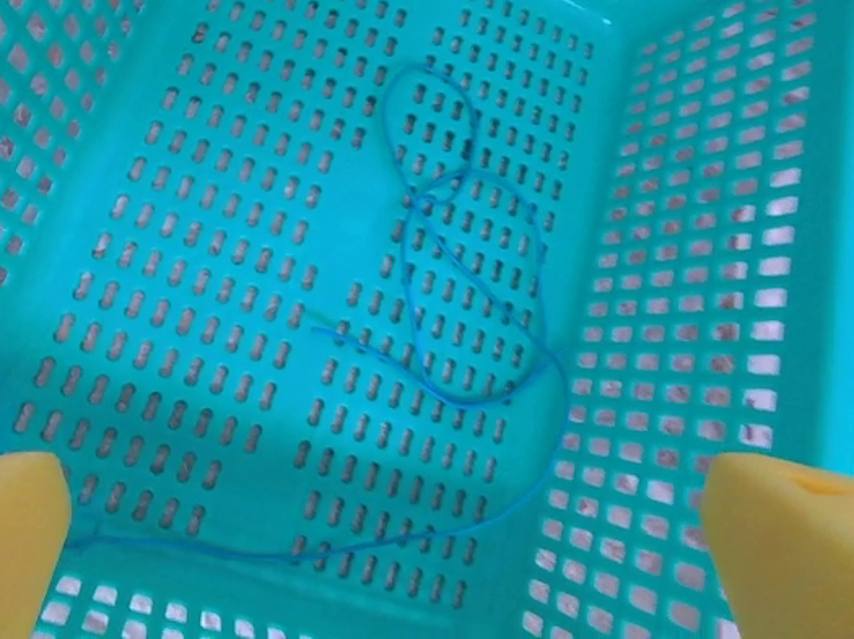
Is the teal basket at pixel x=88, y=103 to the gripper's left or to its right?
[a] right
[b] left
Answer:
b
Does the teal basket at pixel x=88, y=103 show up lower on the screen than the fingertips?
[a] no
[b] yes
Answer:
a
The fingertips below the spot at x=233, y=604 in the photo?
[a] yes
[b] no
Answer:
b
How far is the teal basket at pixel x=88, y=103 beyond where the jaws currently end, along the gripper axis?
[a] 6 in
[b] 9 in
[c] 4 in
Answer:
a
